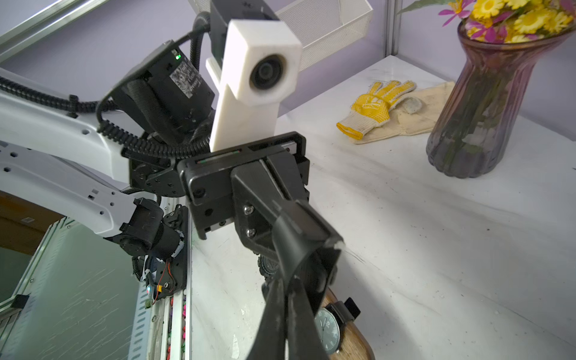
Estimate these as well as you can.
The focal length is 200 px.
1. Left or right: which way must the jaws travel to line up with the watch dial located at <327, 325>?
right
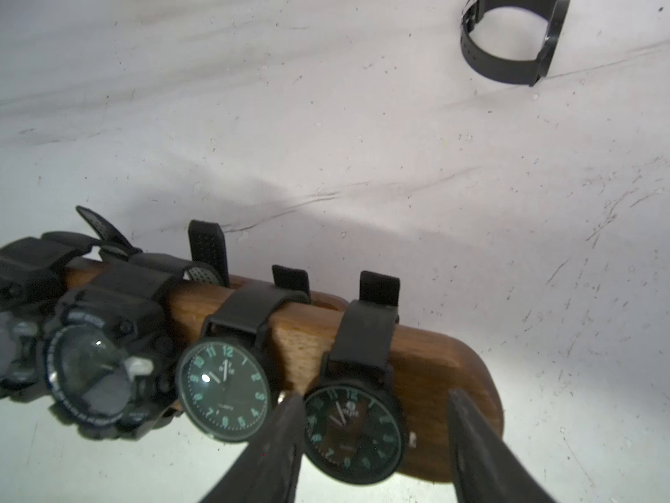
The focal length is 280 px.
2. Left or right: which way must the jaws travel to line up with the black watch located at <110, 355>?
left
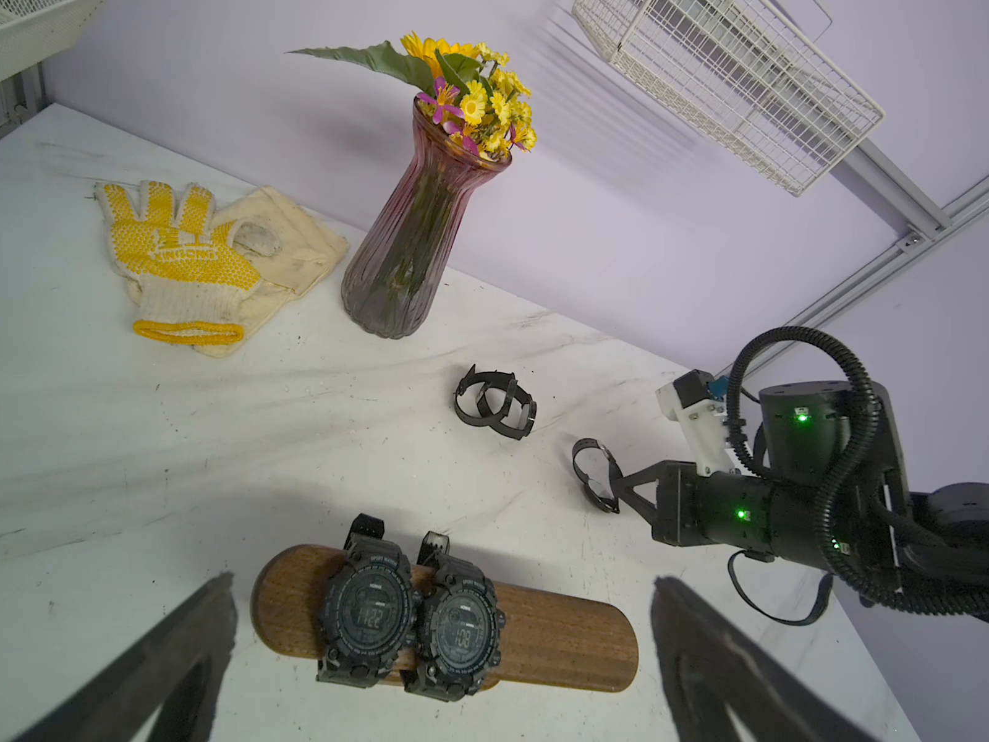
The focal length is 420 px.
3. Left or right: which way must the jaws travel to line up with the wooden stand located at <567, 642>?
right
